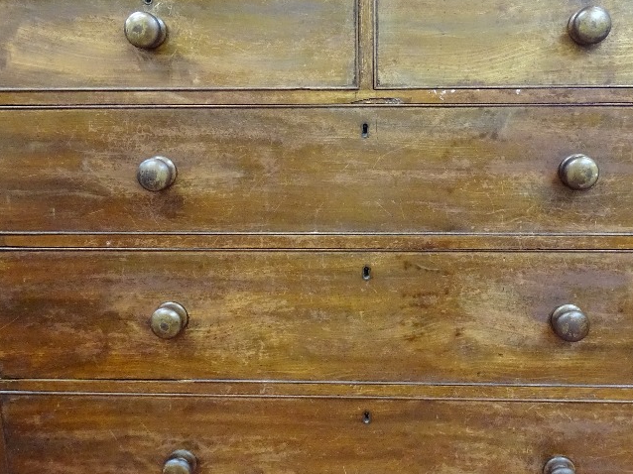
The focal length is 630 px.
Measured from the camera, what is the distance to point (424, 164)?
1.00m

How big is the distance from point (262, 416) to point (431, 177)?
0.52 meters

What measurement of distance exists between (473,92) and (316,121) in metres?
0.25

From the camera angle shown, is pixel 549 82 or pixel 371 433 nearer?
pixel 549 82

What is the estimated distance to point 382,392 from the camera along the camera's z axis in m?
1.11

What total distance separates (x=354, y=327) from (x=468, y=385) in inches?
8.8

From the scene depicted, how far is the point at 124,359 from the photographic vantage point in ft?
3.73

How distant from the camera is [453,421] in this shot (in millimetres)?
1106

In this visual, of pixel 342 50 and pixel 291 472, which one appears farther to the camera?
pixel 291 472

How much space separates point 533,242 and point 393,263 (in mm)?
233

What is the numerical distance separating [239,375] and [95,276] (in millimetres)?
303

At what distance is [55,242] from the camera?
110 centimetres

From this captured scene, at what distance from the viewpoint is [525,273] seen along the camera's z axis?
3.38ft

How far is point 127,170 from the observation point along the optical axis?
3.47ft

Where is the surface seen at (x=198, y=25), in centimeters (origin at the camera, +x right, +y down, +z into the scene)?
(-18, -34, 99)

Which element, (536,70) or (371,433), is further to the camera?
(371,433)

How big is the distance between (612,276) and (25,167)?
99 centimetres

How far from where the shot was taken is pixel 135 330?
113cm

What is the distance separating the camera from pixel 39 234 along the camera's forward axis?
110 centimetres

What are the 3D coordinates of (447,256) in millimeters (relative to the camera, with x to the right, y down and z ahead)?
(221, 32, 1038)

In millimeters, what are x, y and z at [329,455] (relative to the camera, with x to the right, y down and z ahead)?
(26, 395, 1146)
